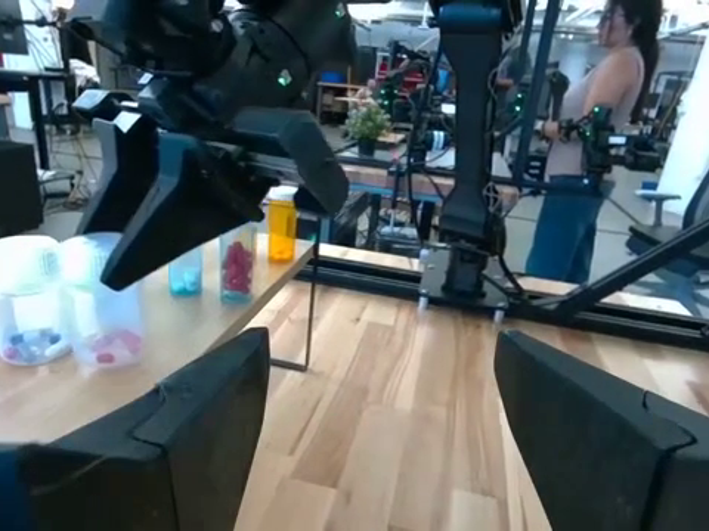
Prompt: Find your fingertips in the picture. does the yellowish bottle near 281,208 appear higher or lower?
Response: higher

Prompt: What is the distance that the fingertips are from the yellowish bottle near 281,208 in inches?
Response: ~12.1 inches

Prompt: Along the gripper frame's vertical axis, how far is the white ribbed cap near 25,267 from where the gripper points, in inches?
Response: down 0.9 inches

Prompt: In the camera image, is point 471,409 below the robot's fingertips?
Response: yes

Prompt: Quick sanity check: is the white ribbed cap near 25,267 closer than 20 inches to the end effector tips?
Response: yes

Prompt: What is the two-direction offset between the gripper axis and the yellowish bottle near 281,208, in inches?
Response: left 2.7 inches, down 1.3 inches

